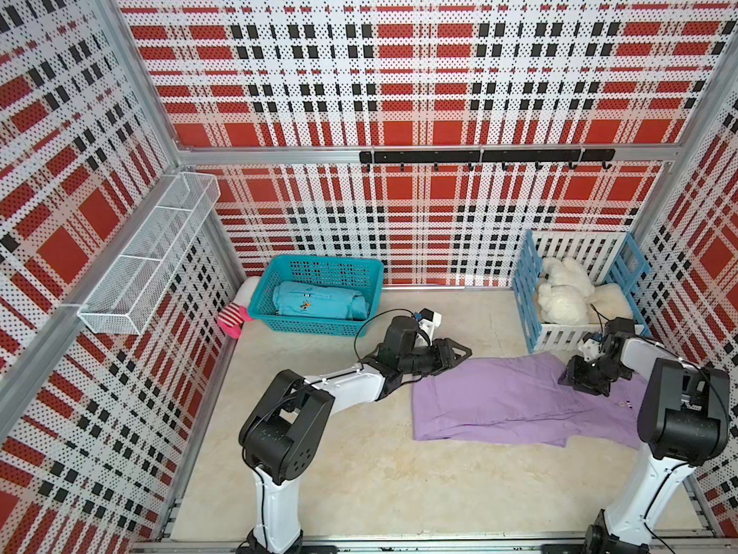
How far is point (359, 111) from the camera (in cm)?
85.8
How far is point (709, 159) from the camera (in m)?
0.86
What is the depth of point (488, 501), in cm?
84.3
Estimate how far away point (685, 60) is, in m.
0.79
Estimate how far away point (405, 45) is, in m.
0.76
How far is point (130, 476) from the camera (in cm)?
77.5
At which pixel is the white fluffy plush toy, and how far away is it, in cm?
(566, 287), 101.8 cm
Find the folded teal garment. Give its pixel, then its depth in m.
(290, 299), 1.100 m
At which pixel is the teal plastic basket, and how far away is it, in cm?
(326, 296), 109.7 cm
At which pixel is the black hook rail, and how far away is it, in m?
(573, 156), 0.900 m
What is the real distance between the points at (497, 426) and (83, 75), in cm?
105.8
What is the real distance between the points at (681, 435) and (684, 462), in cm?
5.0
